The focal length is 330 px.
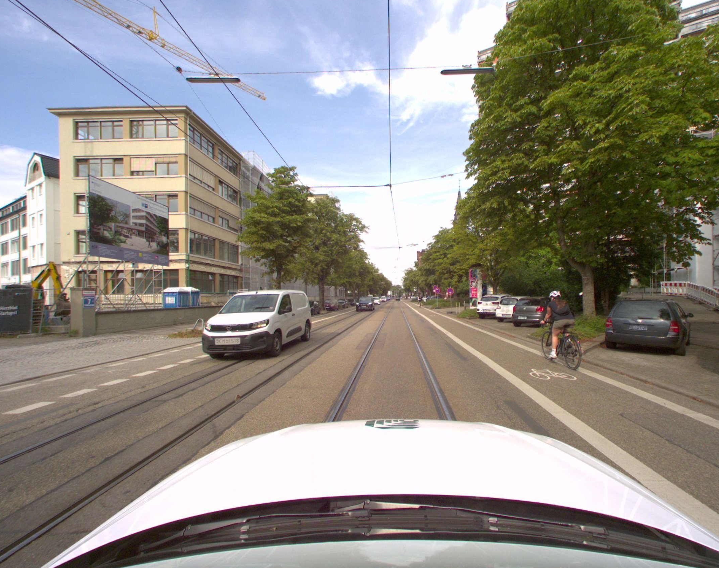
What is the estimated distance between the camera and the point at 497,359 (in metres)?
7.46

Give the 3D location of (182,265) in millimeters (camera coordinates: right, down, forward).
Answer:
(-18012, -1860, 35552)

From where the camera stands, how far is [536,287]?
26.3 metres

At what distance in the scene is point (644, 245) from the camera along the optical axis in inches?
592

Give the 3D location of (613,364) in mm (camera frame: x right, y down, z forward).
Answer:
(5543, 1725, 6599)

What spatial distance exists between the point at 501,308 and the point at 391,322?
6.43m

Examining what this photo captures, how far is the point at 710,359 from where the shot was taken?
6.90 metres

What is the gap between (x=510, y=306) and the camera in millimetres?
17486

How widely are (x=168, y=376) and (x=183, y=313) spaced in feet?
50.0

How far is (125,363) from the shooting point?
8814mm

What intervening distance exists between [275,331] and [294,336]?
140cm

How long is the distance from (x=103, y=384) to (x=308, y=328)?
6130 mm

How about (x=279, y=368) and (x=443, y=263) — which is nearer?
(x=279, y=368)

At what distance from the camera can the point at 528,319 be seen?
1444cm

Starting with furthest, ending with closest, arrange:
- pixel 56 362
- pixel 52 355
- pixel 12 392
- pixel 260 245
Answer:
pixel 260 245, pixel 52 355, pixel 56 362, pixel 12 392

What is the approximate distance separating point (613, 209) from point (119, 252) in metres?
25.2

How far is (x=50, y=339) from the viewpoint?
542 inches

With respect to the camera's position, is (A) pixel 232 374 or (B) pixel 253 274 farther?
(B) pixel 253 274

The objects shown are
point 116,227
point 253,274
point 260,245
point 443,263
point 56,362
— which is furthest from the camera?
point 253,274

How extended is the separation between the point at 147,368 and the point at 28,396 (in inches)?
89.4

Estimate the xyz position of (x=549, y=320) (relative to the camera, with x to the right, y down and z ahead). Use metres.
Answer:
(4.32, 0.81, 7.01)

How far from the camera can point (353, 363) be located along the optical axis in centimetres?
744

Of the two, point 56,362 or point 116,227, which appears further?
point 116,227
